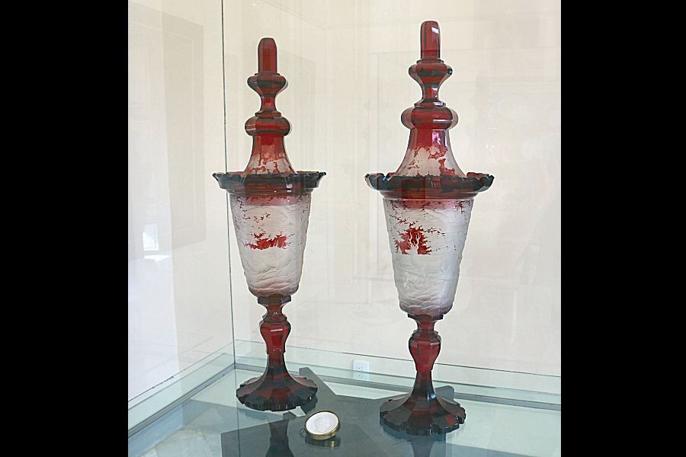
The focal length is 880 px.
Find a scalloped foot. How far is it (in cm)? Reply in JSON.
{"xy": [422, 415], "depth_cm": 131.9}
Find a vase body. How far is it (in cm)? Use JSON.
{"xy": [426, 251], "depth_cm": 127.8}
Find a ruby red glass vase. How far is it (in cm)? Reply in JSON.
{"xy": [426, 237], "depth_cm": 127.3}
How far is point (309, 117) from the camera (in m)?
1.432
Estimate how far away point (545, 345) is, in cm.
132.3
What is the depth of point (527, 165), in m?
1.305
